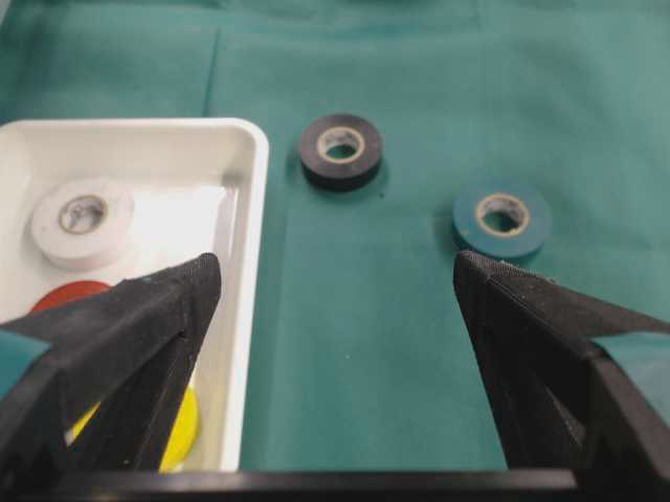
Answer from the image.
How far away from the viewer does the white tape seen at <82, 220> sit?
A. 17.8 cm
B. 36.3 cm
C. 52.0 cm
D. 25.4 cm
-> C.
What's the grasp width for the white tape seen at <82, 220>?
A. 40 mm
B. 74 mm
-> B.
